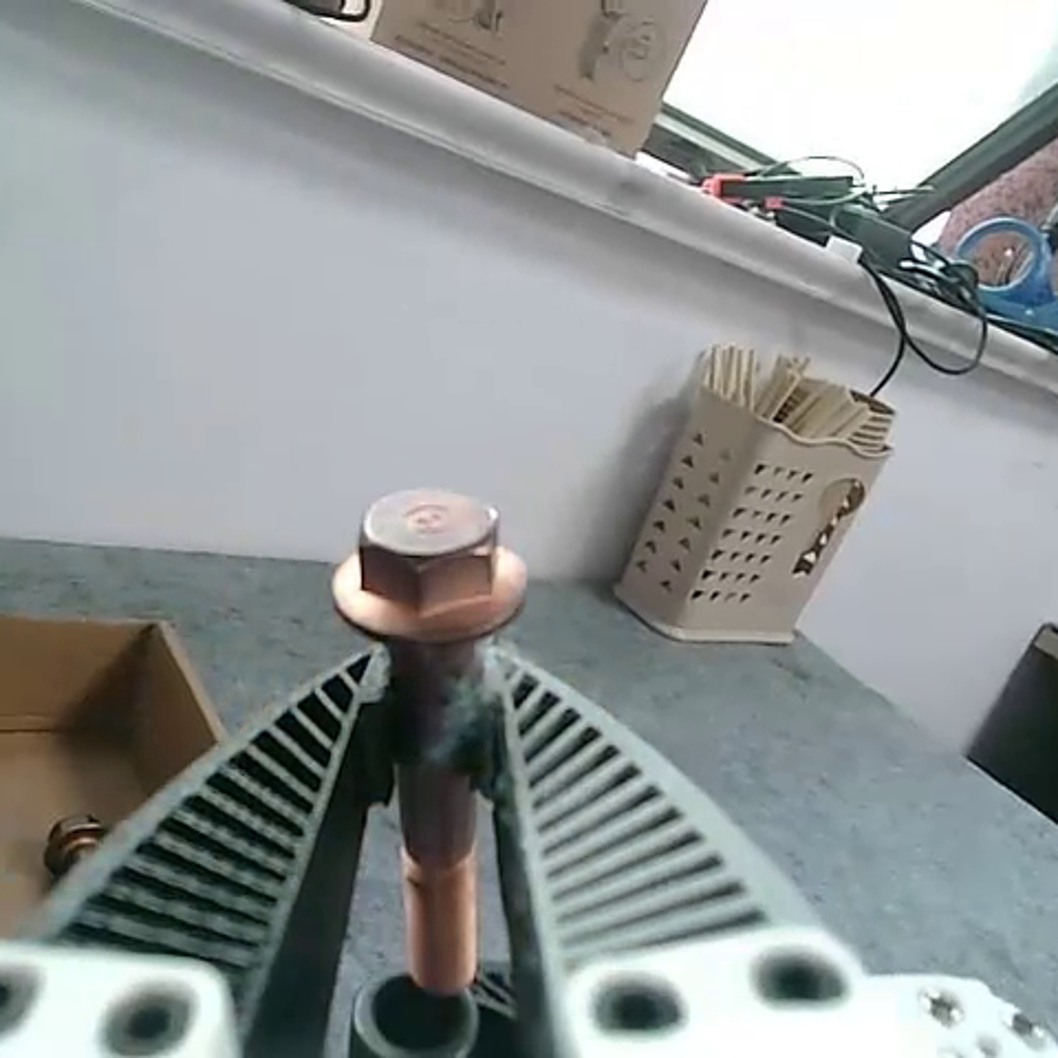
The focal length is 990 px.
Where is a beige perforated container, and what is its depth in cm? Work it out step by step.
Pixel: (750, 519)
Edge pixels: (702, 640), (789, 432)
Span in pixels = √((789 − 702)² + (640 − 432)²) = 225 px
Actual span ≈ 15.4 cm
Distance from the camera = focal length × actual span ÷ span in pixels = 990 × 15.4 ÷ 225 = 67.8 cm
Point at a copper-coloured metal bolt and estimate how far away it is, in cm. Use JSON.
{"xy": [73, 836], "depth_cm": 30.4}
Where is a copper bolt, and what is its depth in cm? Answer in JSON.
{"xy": [426, 585], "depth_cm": 10.5}
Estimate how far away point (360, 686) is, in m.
0.12
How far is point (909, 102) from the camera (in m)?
1.20
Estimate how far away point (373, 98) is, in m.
0.45
